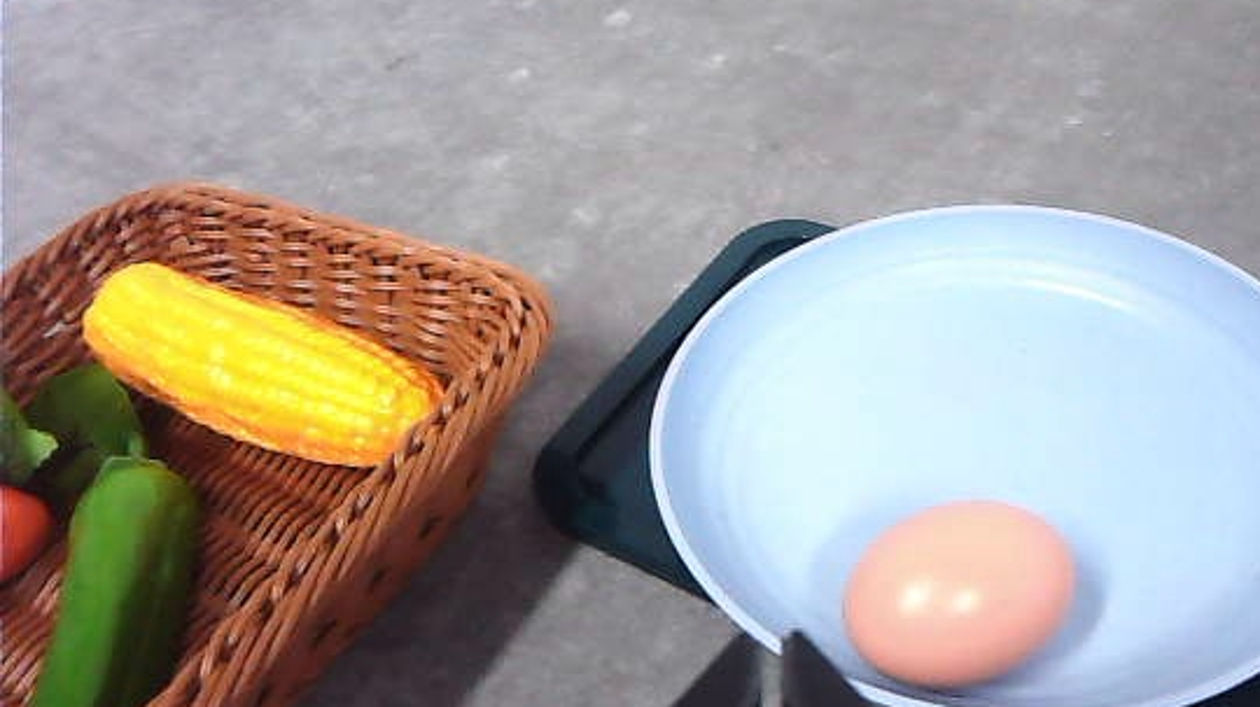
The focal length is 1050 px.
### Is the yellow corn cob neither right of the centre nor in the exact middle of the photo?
Yes.

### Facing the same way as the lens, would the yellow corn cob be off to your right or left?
Left.

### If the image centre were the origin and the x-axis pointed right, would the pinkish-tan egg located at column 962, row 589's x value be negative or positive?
Positive.

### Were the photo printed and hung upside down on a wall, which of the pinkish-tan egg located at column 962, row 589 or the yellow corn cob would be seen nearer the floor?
The yellow corn cob.

